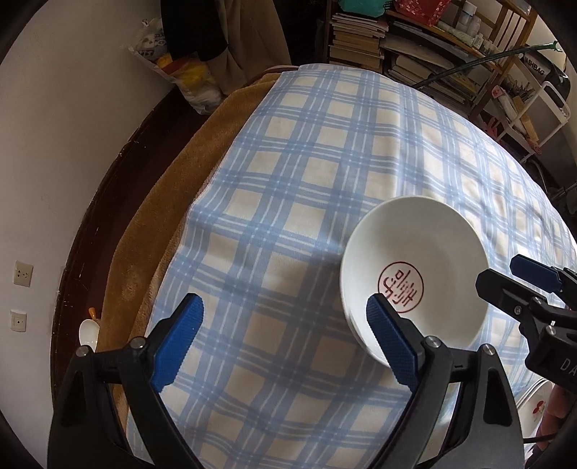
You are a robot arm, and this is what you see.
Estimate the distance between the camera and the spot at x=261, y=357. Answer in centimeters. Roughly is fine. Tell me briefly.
About 16 cm from the camera.
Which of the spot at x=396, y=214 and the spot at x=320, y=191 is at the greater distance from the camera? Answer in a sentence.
The spot at x=320, y=191 is deeper.
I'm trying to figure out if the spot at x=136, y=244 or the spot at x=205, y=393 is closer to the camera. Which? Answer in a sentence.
It looks like the spot at x=205, y=393 is nearer.
